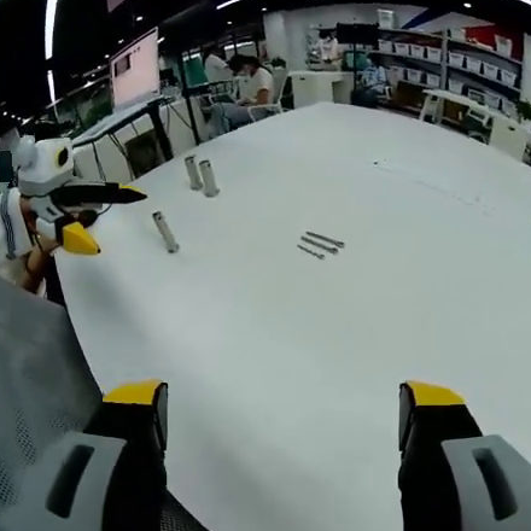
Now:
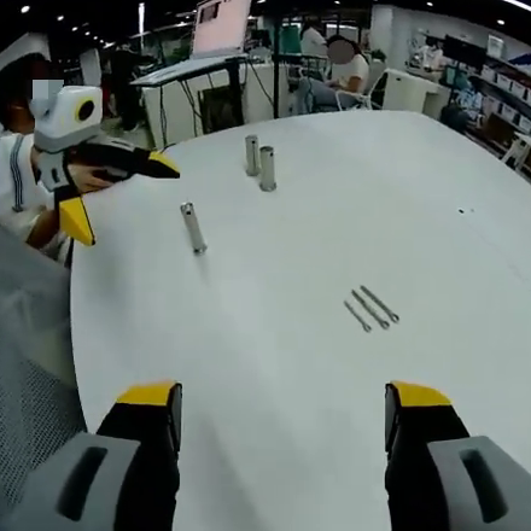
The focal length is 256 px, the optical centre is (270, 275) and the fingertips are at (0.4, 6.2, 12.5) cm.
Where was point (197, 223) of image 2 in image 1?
[167, 227]
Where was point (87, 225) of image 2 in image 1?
[91, 239]
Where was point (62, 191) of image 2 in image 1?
[62, 220]
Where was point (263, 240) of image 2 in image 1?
[221, 229]
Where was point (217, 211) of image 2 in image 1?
[179, 219]
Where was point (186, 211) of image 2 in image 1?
[157, 217]
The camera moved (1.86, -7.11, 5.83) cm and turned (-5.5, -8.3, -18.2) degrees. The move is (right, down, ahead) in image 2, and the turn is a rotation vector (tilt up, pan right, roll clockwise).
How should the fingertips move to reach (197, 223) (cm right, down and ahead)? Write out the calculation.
Match in image 1: (167, 227)
Lens distortion: too large to triangulate
Estimated depth: about 25.8 cm
Right of the camera: about -7.7 cm
Down from the camera: about -5.5 cm
Offset = (right, down, depth) - fingertips = (-7.7, -5.5, 25.8) - (0.4, 6.2, 12.5) = (-8.1, -11.7, 13.3) cm
Would the fingertips close on that exact spot? no
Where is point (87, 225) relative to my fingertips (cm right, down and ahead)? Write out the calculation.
Match in image 1: (91, 239)
Lens distortion: large, but it has little effect on this depth
Corrected for the turn = (91, 239) rotated by (5.5, 8.3, 18.2) degrees = (159, 172)
Parallax in x = 159 - 87 = 72 px
Pixels from centre = 159 - 270 = -111 px
Depth = (focal length * move right - pixels from centre * move ahead) / parallax = (256 * 1.86 - (-111) * 5.83) / 72 = (476.16 - (-647.13)) / 72 = 1123.29 / 72 = 15.6 cm
Right of the camera: about -14.0 cm
Down from the camera: about -3.9 cm
Offset = (right, down, depth) - fingertips = (-14.0, -3.9, 15.6) - (0.4, 6.2, 12.5) = (-14.4, -10.1, 3.1) cm
Would the fingertips close on that exact spot? no
